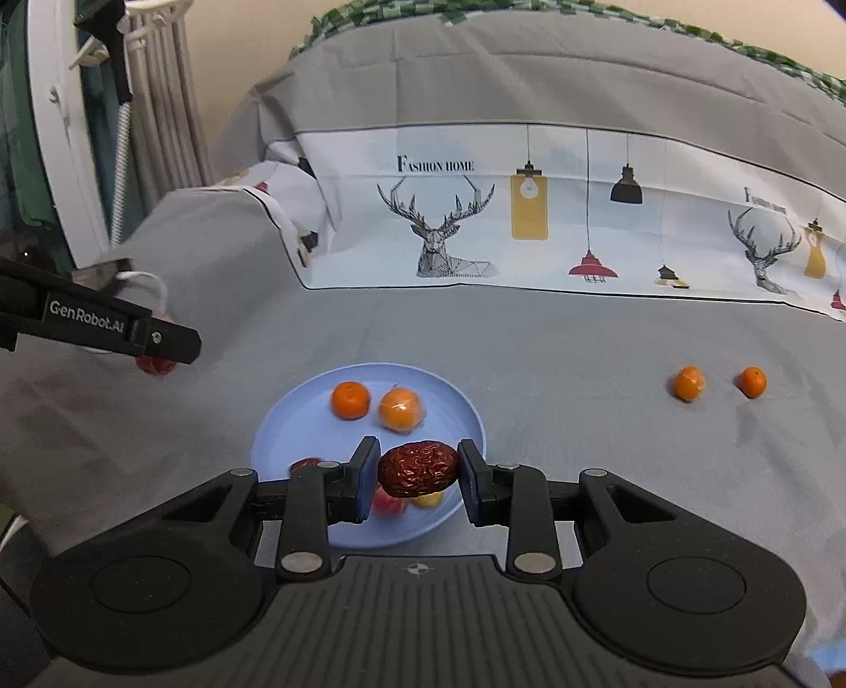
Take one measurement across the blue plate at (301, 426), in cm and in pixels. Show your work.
Actual size ≈ 19.5 cm
Edges: (259, 428), (471, 404)
Size in pixels = √((471 - 259)² + (428 - 404)²) = 213 px
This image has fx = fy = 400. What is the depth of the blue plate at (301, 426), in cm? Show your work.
Distance = focal length · actual size / size in pixels = 400 · 19.5 / 213 = 36.6 cm
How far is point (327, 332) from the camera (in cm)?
49.6
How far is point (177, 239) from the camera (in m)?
0.387
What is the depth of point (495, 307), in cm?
51.8
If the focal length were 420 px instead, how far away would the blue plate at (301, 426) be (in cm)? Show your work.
Distance = focal length · actual size / size in pixels = 420 · 19.5 / 213 = 38.5 cm
